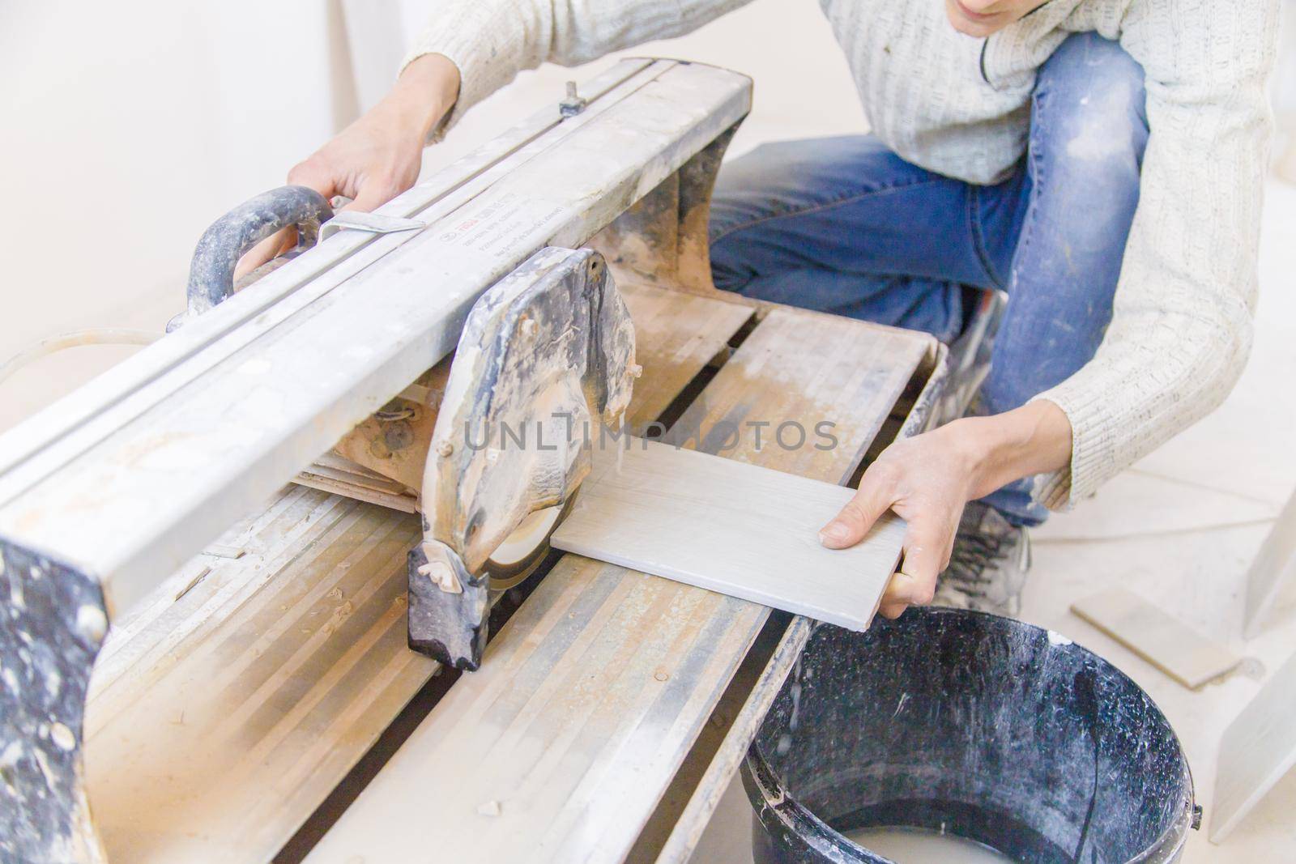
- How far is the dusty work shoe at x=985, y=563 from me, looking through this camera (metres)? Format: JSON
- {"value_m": 1.42}
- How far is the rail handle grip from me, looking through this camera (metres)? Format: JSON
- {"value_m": 0.98}
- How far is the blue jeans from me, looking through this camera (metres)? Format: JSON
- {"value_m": 1.48}
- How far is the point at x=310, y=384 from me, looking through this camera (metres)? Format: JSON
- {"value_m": 0.87}
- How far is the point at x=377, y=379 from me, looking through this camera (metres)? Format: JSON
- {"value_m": 0.89}
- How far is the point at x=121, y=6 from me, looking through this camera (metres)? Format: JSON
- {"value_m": 1.51}
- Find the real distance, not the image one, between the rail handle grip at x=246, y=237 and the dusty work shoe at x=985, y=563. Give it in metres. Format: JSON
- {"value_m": 0.74}
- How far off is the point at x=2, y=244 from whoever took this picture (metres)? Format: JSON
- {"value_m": 1.43}
